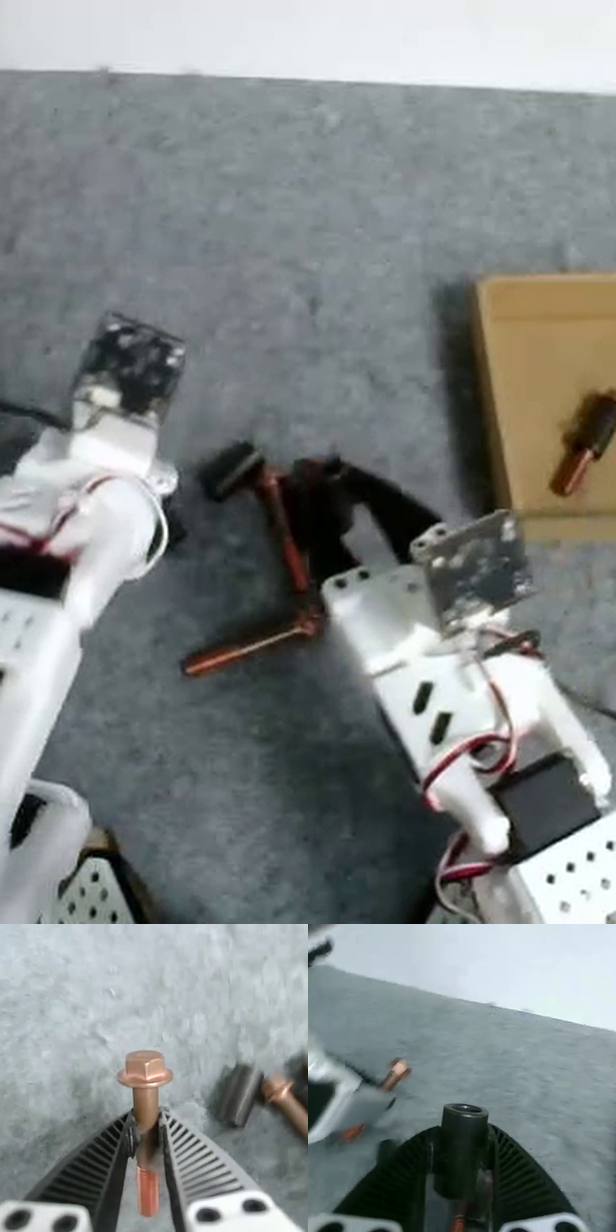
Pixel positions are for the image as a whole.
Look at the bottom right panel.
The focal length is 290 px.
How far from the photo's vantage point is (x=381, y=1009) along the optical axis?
476 mm

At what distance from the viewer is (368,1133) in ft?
0.861

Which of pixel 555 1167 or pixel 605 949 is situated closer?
pixel 555 1167

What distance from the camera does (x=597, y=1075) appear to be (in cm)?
32.5

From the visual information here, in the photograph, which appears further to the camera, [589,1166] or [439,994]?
[439,994]

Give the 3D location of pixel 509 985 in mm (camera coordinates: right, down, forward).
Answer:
(74, -144, 451)

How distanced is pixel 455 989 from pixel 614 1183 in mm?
392

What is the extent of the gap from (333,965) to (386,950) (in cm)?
17.0

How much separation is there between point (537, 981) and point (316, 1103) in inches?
14.52

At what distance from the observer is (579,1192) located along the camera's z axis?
0.211m

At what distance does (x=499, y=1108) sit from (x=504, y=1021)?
192mm

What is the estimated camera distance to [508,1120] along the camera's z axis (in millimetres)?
271

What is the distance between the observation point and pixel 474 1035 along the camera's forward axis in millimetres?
402

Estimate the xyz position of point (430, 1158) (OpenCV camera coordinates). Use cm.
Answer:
(-1.2, 3.1, 11.4)

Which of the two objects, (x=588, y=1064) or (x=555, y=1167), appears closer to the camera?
(x=555, y=1167)

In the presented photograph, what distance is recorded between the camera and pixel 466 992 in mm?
496

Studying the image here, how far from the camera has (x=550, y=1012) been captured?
0.440 meters
